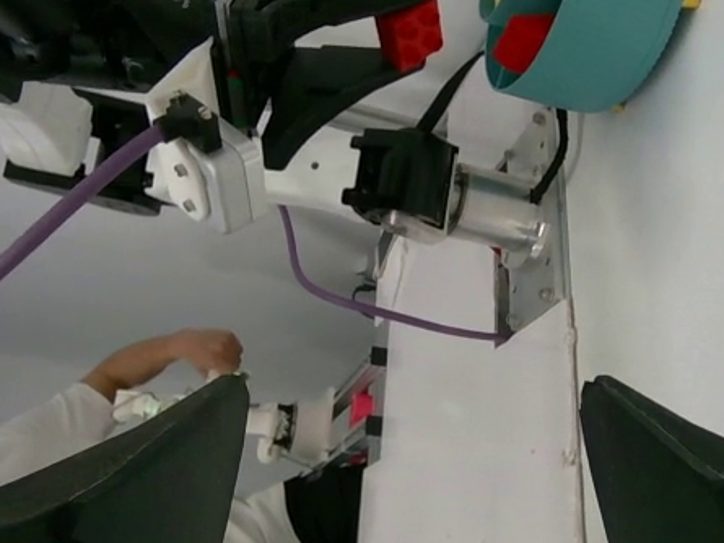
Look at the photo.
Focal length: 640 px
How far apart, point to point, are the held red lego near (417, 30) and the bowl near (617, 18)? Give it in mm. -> Around 135mm.
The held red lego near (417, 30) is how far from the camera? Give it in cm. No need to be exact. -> I'd say 36cm.
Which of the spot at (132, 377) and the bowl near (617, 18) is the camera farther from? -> That's the spot at (132, 377).
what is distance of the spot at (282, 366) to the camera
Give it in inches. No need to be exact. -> The depth is 81in.
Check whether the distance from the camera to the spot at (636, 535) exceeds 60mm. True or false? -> True.
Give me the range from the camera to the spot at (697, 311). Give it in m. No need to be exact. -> I'd say 0.35m.
